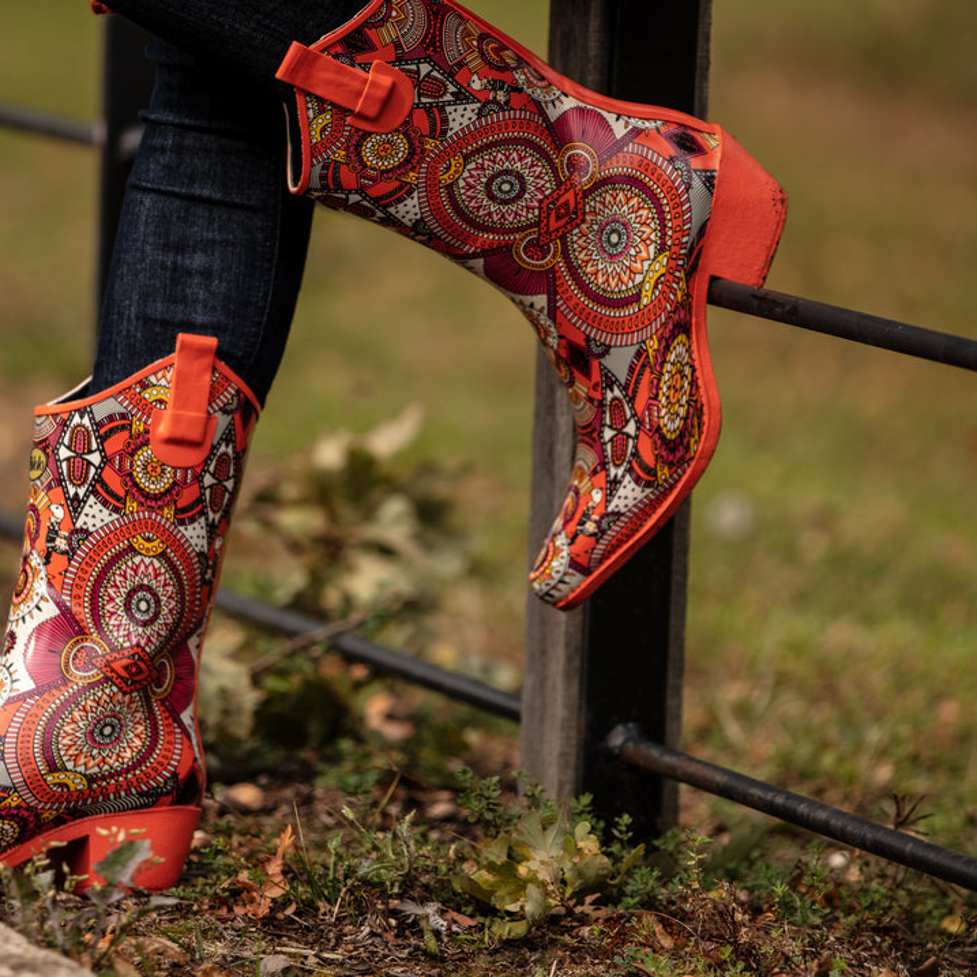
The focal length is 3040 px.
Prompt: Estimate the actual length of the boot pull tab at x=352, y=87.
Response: approximately 0.08 m

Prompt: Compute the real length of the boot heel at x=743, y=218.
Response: approximately 0.08 m

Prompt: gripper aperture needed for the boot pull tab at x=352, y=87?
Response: approximately 0.03 m

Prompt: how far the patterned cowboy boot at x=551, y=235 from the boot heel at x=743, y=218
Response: approximately 0.11 m

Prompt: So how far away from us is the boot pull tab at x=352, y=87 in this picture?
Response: approximately 1.69 m

